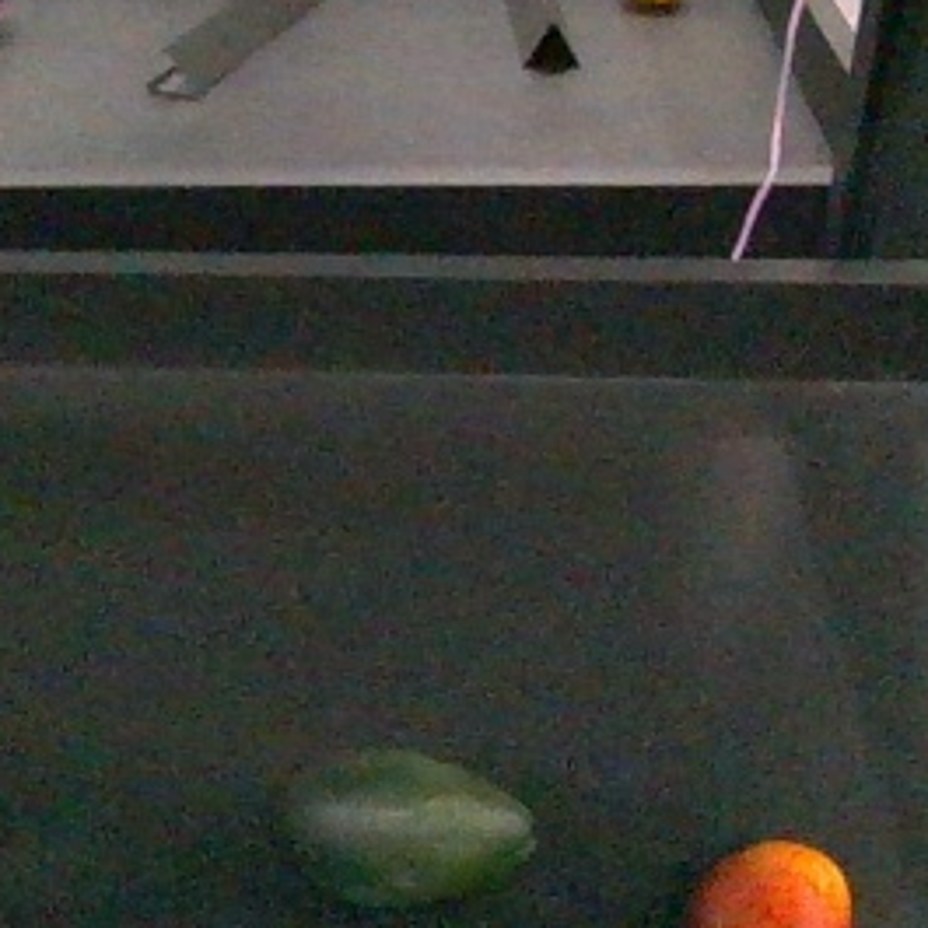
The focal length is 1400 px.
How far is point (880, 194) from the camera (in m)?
0.829
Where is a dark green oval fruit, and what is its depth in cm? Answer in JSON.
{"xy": [390, 824], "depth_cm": 52.5}
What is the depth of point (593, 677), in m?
0.647
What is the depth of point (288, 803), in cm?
54.4
